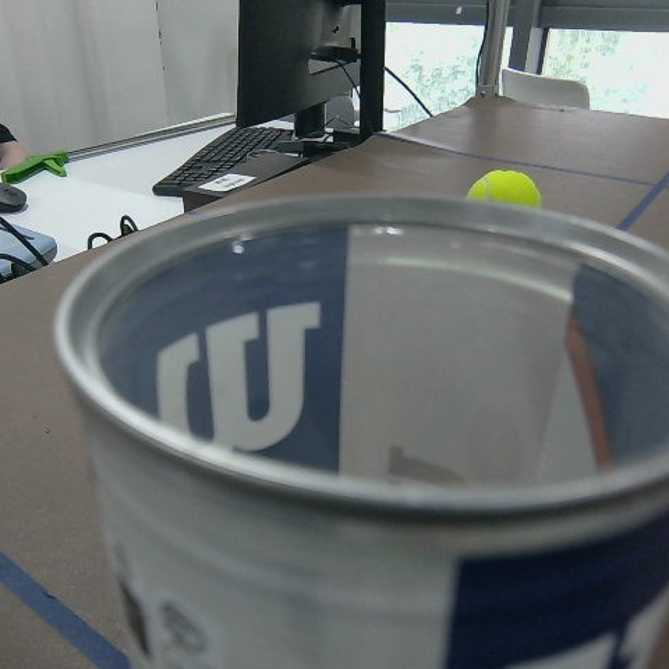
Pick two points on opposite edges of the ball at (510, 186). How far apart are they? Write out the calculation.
Actual size ~ 5.8 cm
Edges: (475, 182), (539, 190)
Size in pixels = sqrt((539 - 475)**2 + (190 - 182)**2) = 64 px
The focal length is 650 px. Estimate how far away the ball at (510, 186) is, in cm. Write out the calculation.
Depth = focal length * actual size / size in pixels = 650 * 5.8 / 64 = 58.9 cm
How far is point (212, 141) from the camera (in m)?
1.360
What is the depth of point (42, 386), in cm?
43.3
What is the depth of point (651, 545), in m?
0.124
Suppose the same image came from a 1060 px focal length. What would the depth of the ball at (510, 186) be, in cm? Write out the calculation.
Depth = focal length * actual size / size in pixels = 1060 * 5.8 / 64 = 96.1 cm
